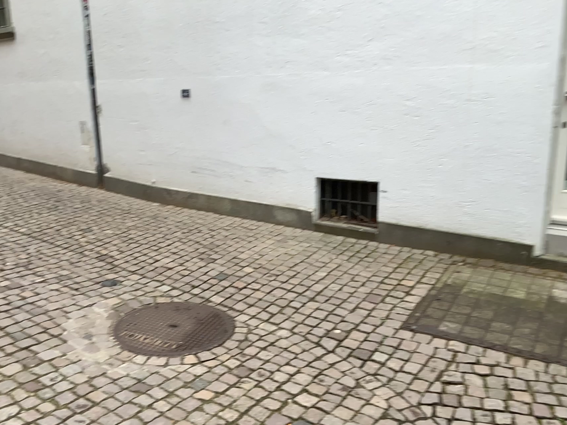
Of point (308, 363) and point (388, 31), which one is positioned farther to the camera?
point (388, 31)

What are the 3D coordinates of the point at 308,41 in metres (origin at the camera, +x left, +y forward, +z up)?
(-0.22, 4.61, 1.48)

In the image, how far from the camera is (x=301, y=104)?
476 cm

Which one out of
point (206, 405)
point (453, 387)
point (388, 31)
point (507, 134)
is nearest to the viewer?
point (206, 405)

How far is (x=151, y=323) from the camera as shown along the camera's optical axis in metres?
3.26

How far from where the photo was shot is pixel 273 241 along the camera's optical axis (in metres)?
4.69

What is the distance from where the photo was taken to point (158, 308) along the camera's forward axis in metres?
3.49

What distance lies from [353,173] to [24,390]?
9.99 ft

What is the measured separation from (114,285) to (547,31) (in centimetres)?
349

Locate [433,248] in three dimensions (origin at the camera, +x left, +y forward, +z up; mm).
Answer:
(-1219, 4334, -294)

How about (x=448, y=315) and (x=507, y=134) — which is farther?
(x=507, y=134)

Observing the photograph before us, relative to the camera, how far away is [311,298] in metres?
3.64

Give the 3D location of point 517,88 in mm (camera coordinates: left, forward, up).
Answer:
(-1664, 3804, 875)

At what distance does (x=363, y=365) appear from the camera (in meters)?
2.82

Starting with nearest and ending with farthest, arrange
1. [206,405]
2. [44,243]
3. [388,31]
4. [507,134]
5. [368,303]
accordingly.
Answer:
[206,405], [368,303], [507,134], [388,31], [44,243]

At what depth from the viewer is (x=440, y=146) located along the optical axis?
13.7ft

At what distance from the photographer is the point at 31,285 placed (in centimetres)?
367

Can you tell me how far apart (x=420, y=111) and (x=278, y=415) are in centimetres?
273

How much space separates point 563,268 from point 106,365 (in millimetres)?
3204

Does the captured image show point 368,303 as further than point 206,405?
Yes

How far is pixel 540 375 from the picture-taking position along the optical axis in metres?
2.68

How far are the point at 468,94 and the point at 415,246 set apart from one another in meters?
1.27

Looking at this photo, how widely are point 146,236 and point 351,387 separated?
282 centimetres
